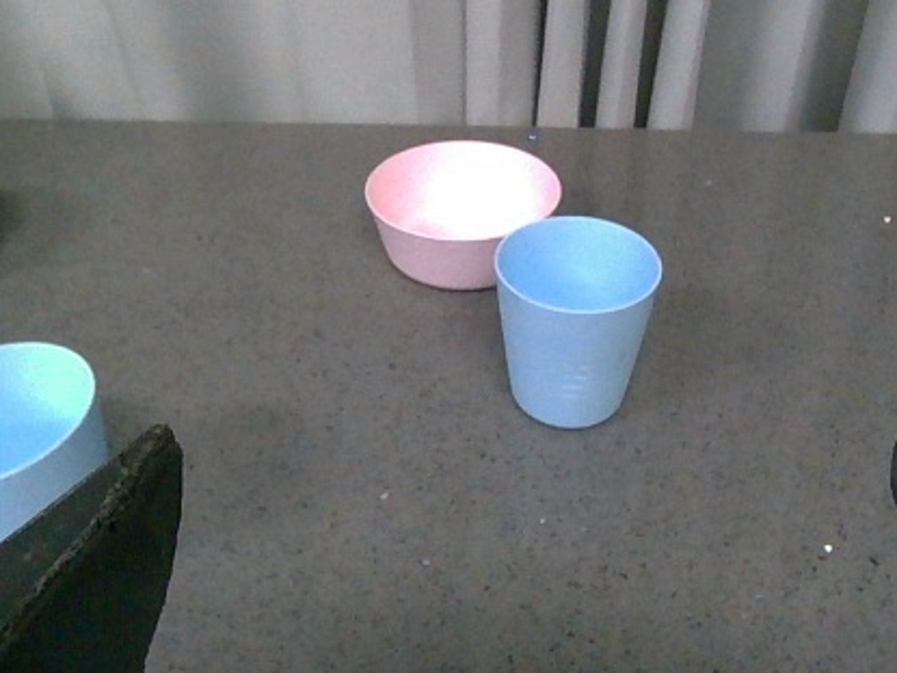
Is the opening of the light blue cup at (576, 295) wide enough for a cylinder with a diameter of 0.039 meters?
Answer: yes
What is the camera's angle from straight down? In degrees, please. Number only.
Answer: 51
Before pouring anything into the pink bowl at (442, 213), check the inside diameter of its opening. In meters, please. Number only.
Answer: 0.109
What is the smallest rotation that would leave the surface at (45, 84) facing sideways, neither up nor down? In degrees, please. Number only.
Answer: 3
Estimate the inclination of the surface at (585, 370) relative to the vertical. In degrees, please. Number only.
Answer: 7
